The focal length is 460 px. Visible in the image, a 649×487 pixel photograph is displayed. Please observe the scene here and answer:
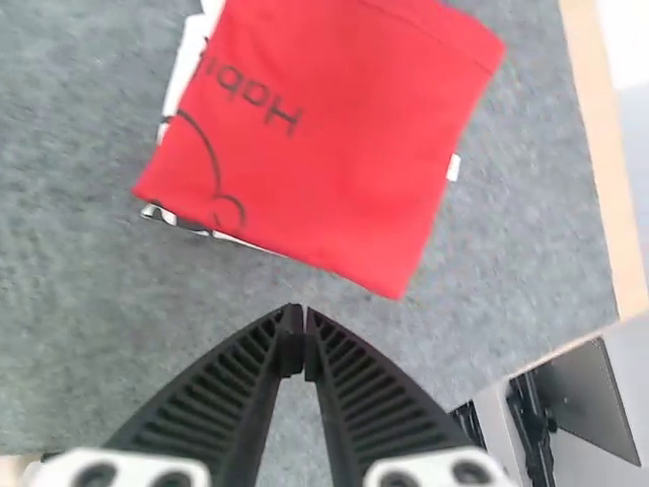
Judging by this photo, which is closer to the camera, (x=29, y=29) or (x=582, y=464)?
(x=29, y=29)

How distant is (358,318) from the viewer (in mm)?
317

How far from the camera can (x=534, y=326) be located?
0.363 metres

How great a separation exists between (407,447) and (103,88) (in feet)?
0.844

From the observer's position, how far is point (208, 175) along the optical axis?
238 mm

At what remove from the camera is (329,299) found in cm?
30.9

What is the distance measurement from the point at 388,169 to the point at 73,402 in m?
0.218

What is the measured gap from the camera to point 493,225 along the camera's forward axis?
0.348 m

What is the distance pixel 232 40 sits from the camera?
0.799ft

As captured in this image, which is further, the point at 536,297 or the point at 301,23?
the point at 536,297

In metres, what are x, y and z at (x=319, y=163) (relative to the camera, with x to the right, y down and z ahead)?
(-0.001, -0.040, 0.245)

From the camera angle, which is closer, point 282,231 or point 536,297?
point 282,231

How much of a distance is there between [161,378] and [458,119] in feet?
0.750

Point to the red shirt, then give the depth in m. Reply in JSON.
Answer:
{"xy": [325, 132], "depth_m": 0.248}

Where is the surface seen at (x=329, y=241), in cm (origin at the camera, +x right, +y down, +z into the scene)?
(0.4, 0.1, 23.5)

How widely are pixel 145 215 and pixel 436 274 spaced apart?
0.202m

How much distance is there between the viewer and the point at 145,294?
273mm

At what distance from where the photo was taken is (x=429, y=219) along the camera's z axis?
0.238 metres
